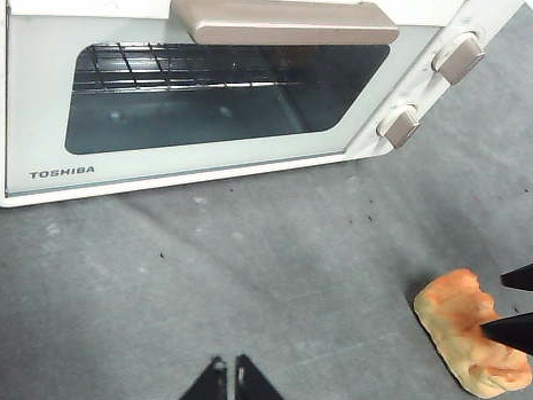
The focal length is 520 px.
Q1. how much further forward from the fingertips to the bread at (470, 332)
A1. approx. 24.7 cm

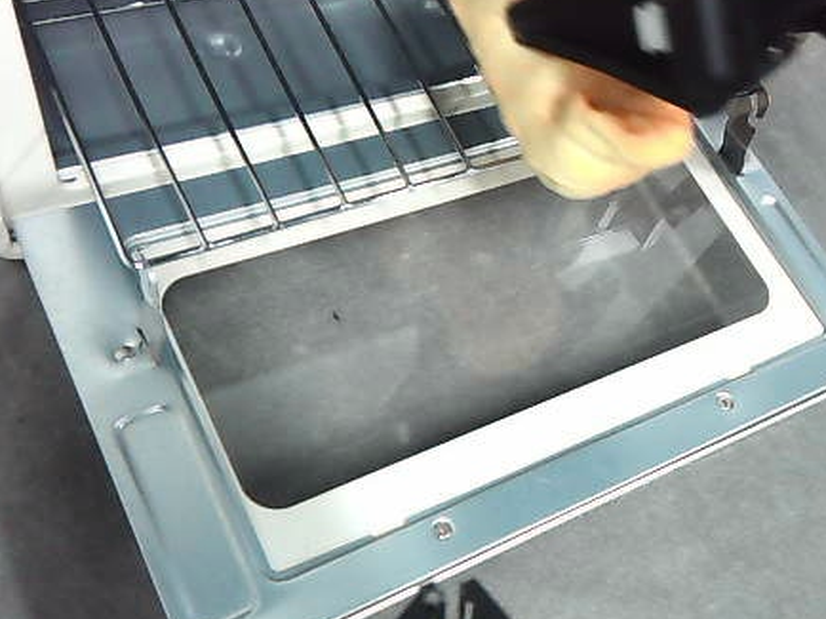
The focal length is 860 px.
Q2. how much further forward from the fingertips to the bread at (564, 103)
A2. approx. 17.6 cm

